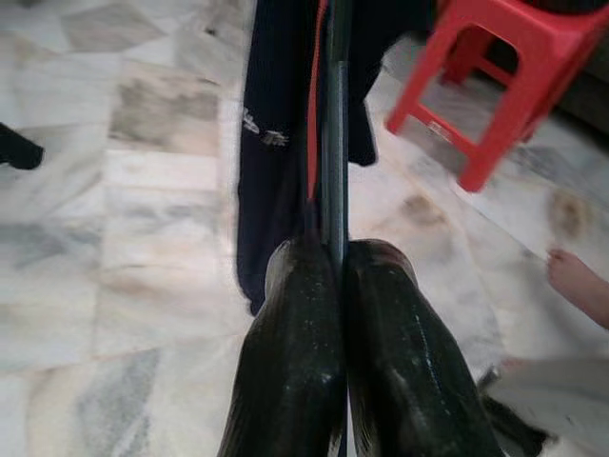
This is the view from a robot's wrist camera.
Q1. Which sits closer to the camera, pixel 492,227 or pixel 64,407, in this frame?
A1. Pixel 64,407.

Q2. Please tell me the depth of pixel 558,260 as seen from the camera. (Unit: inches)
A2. 33.0in.

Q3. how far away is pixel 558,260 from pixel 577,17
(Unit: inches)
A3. 19.9in.

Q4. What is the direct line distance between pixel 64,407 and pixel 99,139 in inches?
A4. 26.6in.

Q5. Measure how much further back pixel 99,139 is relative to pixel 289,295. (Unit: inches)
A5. 38.4in.

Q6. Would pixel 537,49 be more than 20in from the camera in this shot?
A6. Yes.

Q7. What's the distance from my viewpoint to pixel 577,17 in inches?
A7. 30.7in.

